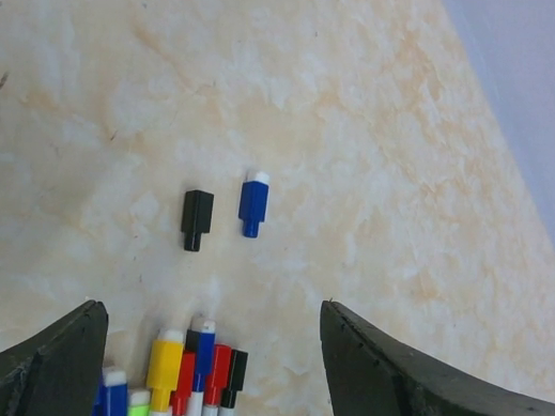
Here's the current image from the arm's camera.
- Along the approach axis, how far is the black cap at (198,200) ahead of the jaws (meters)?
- approx. 0.103 meters
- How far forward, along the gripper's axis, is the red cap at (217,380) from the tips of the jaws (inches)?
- approx. 1.2 inches
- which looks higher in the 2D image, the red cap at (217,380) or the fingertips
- the fingertips
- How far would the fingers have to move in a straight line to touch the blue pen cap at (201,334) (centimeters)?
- approx. 10.7 centimeters
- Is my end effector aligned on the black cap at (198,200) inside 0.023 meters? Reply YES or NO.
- NO
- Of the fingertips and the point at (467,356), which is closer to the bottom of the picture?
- the point at (467,356)
